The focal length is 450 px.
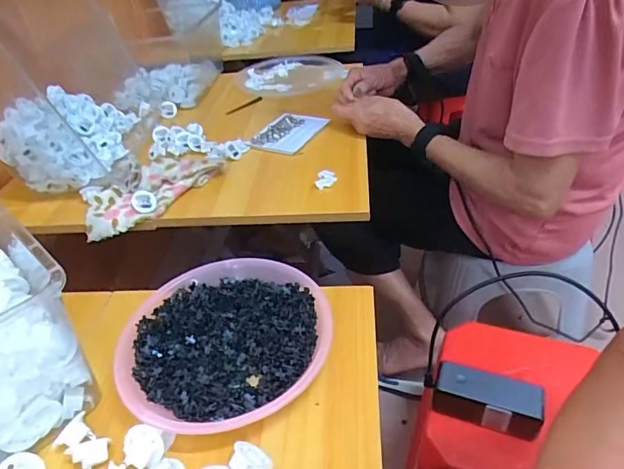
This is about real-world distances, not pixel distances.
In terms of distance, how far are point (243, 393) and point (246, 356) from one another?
40 millimetres

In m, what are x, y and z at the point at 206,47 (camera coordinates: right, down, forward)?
(-0.271, -0.480, 1.149)

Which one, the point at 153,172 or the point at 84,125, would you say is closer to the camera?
the point at 153,172

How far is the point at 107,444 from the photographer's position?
0.36 meters

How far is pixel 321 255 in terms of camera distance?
122.7 centimetres

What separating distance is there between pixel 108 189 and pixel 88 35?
13.58 inches

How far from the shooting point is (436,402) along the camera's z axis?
0.61 meters

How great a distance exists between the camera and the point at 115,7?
45.89 inches

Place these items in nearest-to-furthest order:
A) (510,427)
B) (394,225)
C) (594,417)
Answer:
(594,417) < (510,427) < (394,225)

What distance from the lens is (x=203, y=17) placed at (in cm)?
106.5

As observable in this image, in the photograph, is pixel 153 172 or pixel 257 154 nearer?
pixel 153 172

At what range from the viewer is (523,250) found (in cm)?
71.5

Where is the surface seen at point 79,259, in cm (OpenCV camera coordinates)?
(-47.0, 5.1, 90.5)

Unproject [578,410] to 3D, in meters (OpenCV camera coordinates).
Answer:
(0.164, 0.108, 0.276)

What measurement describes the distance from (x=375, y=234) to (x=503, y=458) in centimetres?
44.3

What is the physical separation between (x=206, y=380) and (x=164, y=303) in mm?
102

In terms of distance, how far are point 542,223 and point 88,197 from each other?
2.203ft

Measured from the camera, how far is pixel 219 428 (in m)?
0.34

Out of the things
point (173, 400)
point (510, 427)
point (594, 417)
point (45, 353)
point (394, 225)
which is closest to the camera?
point (594, 417)

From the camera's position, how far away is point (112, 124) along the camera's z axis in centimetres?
78.3

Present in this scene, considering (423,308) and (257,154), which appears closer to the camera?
(257,154)

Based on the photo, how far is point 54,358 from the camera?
35.1 centimetres

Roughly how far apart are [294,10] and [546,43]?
93.6 centimetres
